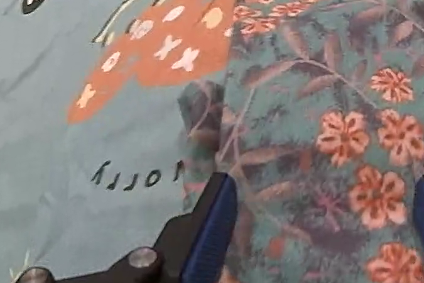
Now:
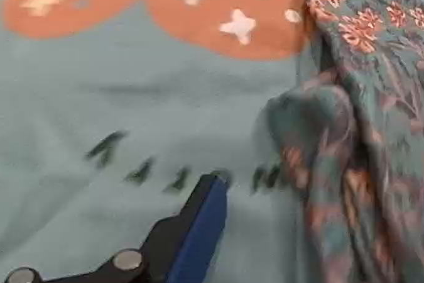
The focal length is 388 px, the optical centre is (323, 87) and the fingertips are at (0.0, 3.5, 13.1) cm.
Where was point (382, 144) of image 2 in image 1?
[232, 122]
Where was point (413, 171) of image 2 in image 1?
[291, 137]
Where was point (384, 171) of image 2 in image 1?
[223, 148]
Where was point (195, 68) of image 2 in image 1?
[152, 102]
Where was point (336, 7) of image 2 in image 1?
[268, 3]
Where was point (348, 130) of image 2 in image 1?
[206, 110]
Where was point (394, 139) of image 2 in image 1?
[263, 110]
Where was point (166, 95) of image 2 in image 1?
[133, 128]
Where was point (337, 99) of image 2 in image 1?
[197, 86]
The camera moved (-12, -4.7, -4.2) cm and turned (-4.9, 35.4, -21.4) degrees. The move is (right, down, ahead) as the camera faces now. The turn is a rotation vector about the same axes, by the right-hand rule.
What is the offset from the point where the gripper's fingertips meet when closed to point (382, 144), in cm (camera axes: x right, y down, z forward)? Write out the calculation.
Same point in image 1: (232, 122)
Lens distortion: small
With the camera's turn undone = (232, 122) rotated by (4.9, -35.4, 21.4) degrees = (-113, -16)
Parallax in x = -113 − 382 = -495 px
Pixels from centre = -113 − 323 = -436 px
Depth = (focal length × move right − pixels from centre × move ahead) / parallax = (388 × (-12) − (-436) × (-4.2)) / (-495) = (-4656 − 1831.2) / (-495) = -6487.2 / (-495) = 13.1 cm
Right of the camera = (x − centre x) × depth / focal length = (382 − 323) × 13.1 / 388 = 2.0 cm
Down from the camera = (y − centre y) × depth / focal length = (144 − 87) × 13.1 / 388 = 1.9 cm
Offset = (right, down, depth) − fingertips = (2.0, 1.9, 13.1) − (0.0, 3.5, 13.1) = (2.0, -1.6, 0.0) cm
If I closed now, would that point be between the fingertips? maybe
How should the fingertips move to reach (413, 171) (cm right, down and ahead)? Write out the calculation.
Same point in image 1: (291, 137)
Lens distortion: small
With the camera's turn undone = (291, 137) rotated by (4.9, -35.4, 21.4) degrees = (-12, 39)
Parallax in x = -12 − 413 = -425 px
Pixels from centre = -12 − 323 = -335 px
Depth = (focal length × move right − pixels from centre × move ahead) / parallax = (388 × (-12) − (-335) × (-4.2)) / (-425) = (-4656 − 1407) / (-425) = -6063 / (-425) = 14.3 cm
Right of the camera = (x − centre x) × depth / focal length = (413 − 323) × 14.3 / 388 = 3.3 cm
Down from the camera = (y − centre y) × depth / focal length = (171 − 87) × 14.3 / 388 = 3.1 cm
Offset = (right, down, depth) − fingertips = (3.3, 3.1, 14.3) − (0.0, 3.5, 13.1) = (3.3, -0.4, 1.2) cm
If I closed now, would that point be between the fingertips? maybe
